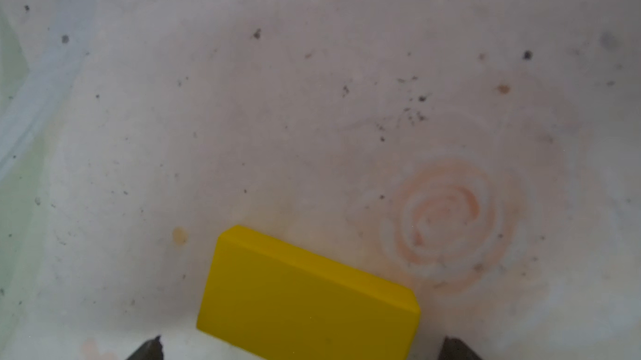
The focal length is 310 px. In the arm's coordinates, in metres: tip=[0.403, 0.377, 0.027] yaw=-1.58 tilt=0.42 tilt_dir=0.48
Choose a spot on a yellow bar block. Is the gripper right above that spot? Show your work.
Yellow bar block: pixel (306, 314)
Where the gripper would land: (298, 358)
Offset right in the picture ~ 0.003 m
Offset up in the picture ~ 0.014 m
Picture right, in the arm's axes = (cos(yaw), sin(yaw)) = (cos(-1.58), sin(-1.58)) = (-0.009, -1.000)
Picture up, in the arm's axes = (-sin(yaw), cos(yaw)) = (1.000, -0.009)
Move = offset right * picture right + offset up * picture up = 0.003 * (-0.009, -1.000) + 0.014 * (1.000, -0.009) = (0.014, -0.003) m
New position = tip + move = (0.403, 0.377) + (0.014, -0.003) = (0.417, 0.374) m
Distance to move = sqrt(0.014**2 + (-0.003)**2) = 0.014 m
Lined up (within 0.02 m)? 0.014 < 0.02, so yes
